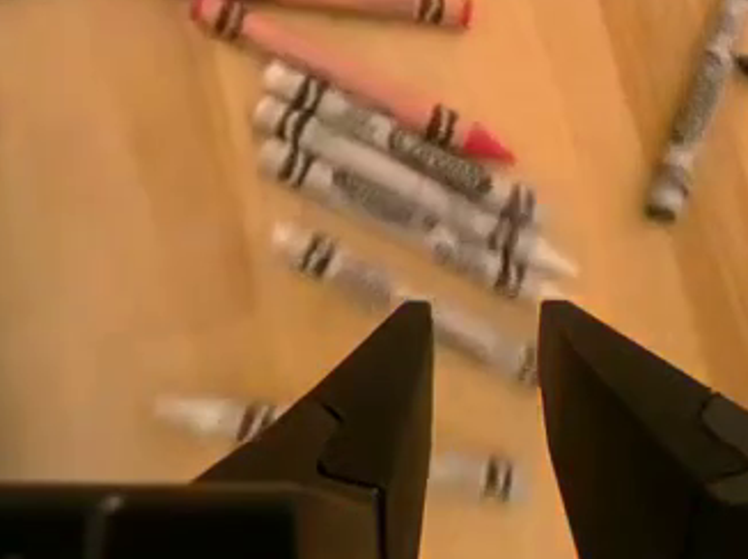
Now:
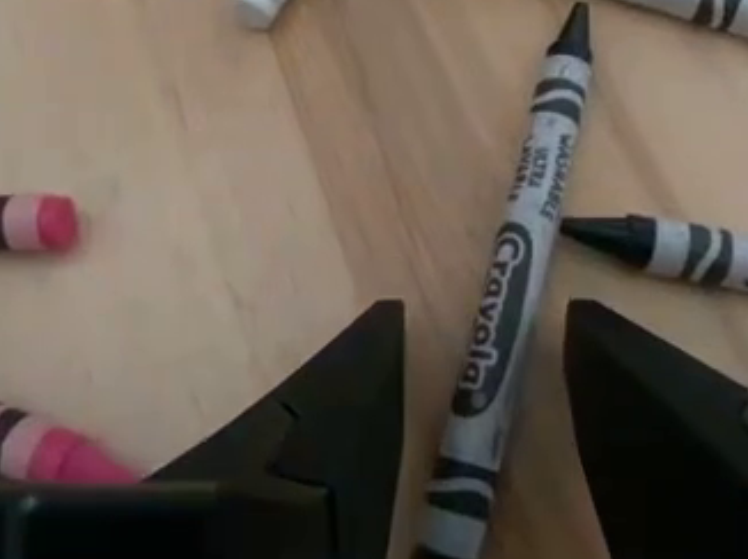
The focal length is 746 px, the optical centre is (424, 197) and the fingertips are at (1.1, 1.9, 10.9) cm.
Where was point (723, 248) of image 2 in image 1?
out of view
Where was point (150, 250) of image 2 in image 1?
[509, 36]
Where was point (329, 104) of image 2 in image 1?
out of view
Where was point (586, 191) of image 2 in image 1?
out of view
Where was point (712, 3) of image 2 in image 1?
out of view
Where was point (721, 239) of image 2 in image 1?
out of view
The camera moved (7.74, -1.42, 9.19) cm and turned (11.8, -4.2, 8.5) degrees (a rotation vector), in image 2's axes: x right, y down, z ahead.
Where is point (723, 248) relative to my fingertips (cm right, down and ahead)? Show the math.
In image 1: out of view, so can't triangulate
Depth ≈ 10.9 cm
Right of the camera = (x - centre x) · depth / focal length = (723 - 424) · 10.9 / 746 = 4.4 cm
Down from the camera = (y - centre y) · depth / focal length = (248 - 197) · 10.9 / 746 = 0.7 cm
From the fingertips = (right, down, depth) - fingertips = (4.4, 0.7, 10.9) - (1.1, 1.9, 10.9) = (3.3, -1.2, 0.0) cm
Would the fingertips close on that exact spot? maybe
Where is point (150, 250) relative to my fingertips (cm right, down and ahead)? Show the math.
In image 1: (509, 36)
Lens distortion: small
With the camera's turn undone = (509, 36) rotated by (-11.8, 4.2, -8.5) degrees = (549, 176)
Parallax in x = 549 - 150 = 399 px
Pixels from centre = 549 - 424 = 125 px
Depth = (focal length · move right - pixels from centre · move ahead) / parallax = (746 · 7.74 - 125 · 9.19) / 399 = (5774.04 - 1148.75) / 399 = 4625.29 / 399 = 11.6 cm
Right of the camera = (x - centre x) · depth / focal length = (150 - 424) · 11.6 / 746 = -4.3 cm
Down from the camera = (y - centre y) · depth / focal length = (250 - 197) · 11.6 / 746 = 0.8 cm
From the fingertips = (right, down, depth) - fingertips = (-4.3, 0.8, 11.6) - (1.1, 1.9, 10.9) = (-5.4, -1.1, 0.7) cm
Would the fingertips close on that exact spot? no
